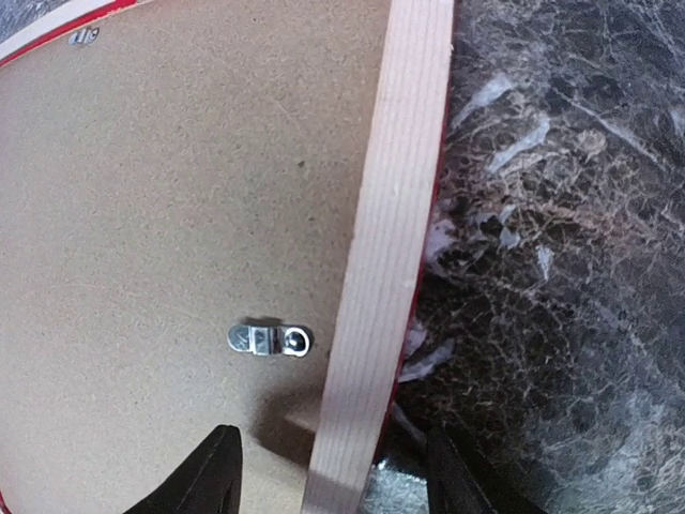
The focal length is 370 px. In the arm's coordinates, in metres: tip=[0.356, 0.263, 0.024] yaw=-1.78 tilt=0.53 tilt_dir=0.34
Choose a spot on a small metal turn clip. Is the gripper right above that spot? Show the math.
Small metal turn clip: pixel (289, 339)
Going straight down, the gripper lands at: (334, 443)
Gap right in the image ≈ -0.012 m
Gap up in the image ≈ 0.030 m
Image right, in the arm's axes = (cos(yaw), sin(yaw)) = (cos(-1.78), sin(-1.78)) = (-0.208, -0.978)
Image up, in the arm's axes = (-sin(yaw), cos(yaw)) = (0.978, -0.208)
Move = gap right * image right + gap up * image up = -0.012 * (-0.208, -0.978) + 0.030 * (0.978, -0.208) = (0.032, 0.005) m
Goal = tip + move = (0.356, 0.263) + (0.032, 0.005) = (0.388, 0.268) m
Distance to move = sqrt(0.032^2 + 0.005^2) = 0.032 m
Lined up (within 0.02 m)? 0.032 >= 0.02, so no
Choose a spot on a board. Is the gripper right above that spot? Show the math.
Board: pixel (405, 141)
Going straight down, the gripper lands at: (334, 443)
Gap right in the image ≈ 0.020 m
Gap up in the image ≈ 0.077 m
Image right, in the arm's axes = (cos(yaw), sin(yaw)) = (cos(-1.78), sin(-1.78)) = (-0.208, -0.978)
Image up, in the arm's axes = (-sin(yaw), cos(yaw)) = (0.978, -0.208)
Move = gap right * image right + gap up * image up = 0.020 * (-0.208, -0.978) + 0.077 * (0.978, -0.208) = (0.071, -0.036) m
Goal = tip + move = (0.356, 0.263) + (0.071, -0.036) = (0.427, 0.227) m
Distance to move = sqrt(0.071^2 + (-0.036)^2) = 0.080 m
Lined up (within 0.02 m)? 0.080 >= 0.02, so no
